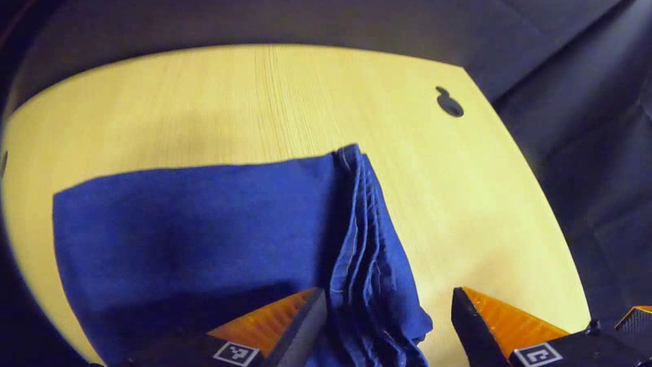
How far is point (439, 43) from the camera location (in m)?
0.324

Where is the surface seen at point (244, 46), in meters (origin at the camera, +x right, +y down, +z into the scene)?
(-0.105, -0.174, 0.257)

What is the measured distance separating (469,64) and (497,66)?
89 mm

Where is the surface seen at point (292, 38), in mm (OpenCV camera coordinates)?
(-53, -196, 273)

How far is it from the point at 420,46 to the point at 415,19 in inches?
2.83

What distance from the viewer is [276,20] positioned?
23.2cm

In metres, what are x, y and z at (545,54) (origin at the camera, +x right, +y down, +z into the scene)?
(0.468, -0.342, 0.361)

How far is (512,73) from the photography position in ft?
1.472

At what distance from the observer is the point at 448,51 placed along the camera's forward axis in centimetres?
35.1

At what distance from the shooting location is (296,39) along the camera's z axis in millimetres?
276

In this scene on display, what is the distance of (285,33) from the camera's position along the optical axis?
0.261 meters

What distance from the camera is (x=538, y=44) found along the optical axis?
32.4cm

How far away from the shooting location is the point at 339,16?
9.66 inches

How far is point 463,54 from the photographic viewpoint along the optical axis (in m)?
0.359
